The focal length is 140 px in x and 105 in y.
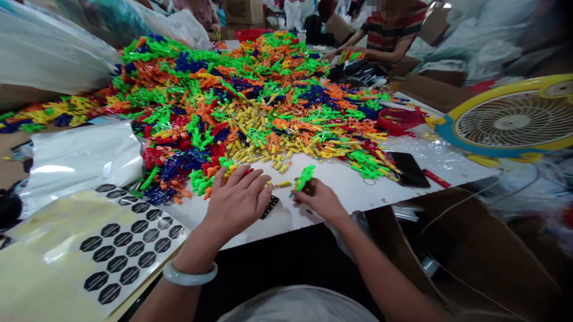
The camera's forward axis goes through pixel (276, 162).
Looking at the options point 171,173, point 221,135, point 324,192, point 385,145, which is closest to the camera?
point 324,192

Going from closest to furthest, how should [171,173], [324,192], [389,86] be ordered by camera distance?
[324,192]
[171,173]
[389,86]

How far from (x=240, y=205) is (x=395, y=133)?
2.109 ft

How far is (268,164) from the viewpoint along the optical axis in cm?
44.3

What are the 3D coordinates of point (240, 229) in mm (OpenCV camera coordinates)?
(-49, 122, 193)

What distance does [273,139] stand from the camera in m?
0.45

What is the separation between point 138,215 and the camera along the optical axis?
315 millimetres

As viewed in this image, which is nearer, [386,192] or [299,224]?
[299,224]

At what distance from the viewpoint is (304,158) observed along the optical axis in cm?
46.2

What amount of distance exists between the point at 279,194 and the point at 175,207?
0.26 meters

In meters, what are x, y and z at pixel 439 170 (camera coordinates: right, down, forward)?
(0.490, 0.033, 0.426)

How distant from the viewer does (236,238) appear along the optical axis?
30.1cm

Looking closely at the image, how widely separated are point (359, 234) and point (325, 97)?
61.3 cm

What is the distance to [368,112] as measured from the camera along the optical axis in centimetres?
56.2

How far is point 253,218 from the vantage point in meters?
0.20

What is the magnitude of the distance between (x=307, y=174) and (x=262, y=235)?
0.20 meters

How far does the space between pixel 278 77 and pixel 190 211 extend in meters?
0.91

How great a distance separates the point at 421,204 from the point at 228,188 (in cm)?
103.9

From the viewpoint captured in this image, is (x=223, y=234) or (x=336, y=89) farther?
(x=336, y=89)

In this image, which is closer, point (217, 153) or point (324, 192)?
point (324, 192)

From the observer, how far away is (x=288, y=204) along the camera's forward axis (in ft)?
1.17

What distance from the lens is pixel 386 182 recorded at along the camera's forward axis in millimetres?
407

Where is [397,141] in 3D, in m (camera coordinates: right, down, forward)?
(0.421, -0.095, 0.493)
